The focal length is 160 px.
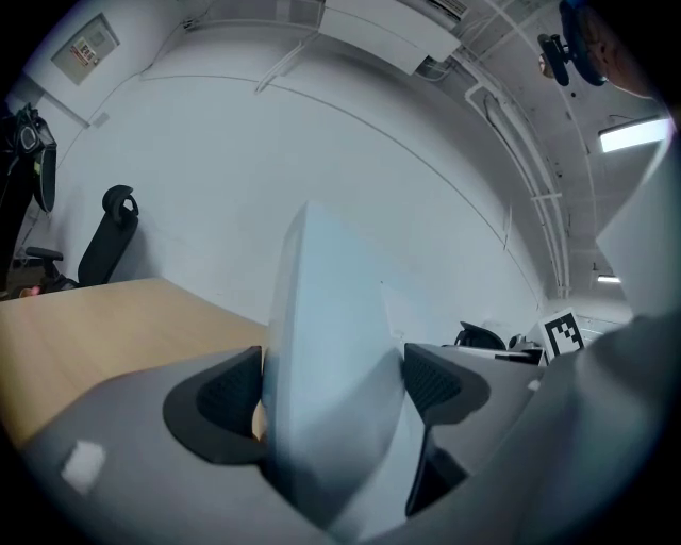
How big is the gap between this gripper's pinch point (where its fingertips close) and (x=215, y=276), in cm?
82.7

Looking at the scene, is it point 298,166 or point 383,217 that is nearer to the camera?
point 298,166

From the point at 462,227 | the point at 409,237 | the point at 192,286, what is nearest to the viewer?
the point at 192,286

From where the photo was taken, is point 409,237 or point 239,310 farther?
point 409,237

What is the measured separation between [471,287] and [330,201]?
1.29m

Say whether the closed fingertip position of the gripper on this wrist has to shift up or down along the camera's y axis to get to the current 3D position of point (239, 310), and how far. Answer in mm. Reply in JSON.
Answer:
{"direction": "down", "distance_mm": 140}

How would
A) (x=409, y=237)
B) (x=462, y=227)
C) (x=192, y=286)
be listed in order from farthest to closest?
1. (x=462, y=227)
2. (x=409, y=237)
3. (x=192, y=286)

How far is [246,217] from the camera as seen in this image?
2.273 feet

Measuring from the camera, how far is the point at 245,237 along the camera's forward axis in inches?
27.47

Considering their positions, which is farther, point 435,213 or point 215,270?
point 435,213

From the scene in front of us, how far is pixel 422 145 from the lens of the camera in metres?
0.94

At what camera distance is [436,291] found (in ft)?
3.26

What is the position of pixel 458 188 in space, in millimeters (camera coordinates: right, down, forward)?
(947, -653, 1026)

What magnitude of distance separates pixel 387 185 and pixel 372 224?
270 mm

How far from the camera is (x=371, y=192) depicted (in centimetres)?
84.4

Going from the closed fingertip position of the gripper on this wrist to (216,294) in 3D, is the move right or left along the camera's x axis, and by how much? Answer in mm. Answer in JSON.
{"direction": "left", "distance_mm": 609}

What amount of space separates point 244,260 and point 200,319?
0.33 metres

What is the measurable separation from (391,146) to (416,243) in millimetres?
657

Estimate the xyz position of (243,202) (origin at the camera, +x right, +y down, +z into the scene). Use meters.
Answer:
(-0.470, -0.333, 0.684)

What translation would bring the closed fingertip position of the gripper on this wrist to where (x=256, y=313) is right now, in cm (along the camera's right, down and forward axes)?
(-41.0, 15.6, 61.2)

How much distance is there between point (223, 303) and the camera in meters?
0.68

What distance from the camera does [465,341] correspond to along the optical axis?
0.51 meters

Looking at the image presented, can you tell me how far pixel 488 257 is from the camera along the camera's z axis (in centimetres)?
116.8

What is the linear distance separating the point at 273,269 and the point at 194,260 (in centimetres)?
42.1

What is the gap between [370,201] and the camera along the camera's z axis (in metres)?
0.84

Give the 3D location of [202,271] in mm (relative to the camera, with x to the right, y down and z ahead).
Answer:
(-671, 6, 650)

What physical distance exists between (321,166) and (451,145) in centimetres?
124.8
